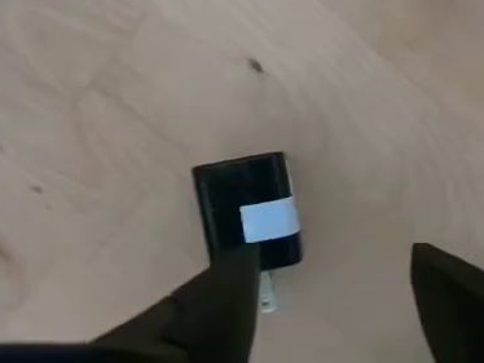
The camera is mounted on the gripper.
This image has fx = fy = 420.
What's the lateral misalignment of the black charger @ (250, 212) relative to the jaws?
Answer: 1.0 in to the left
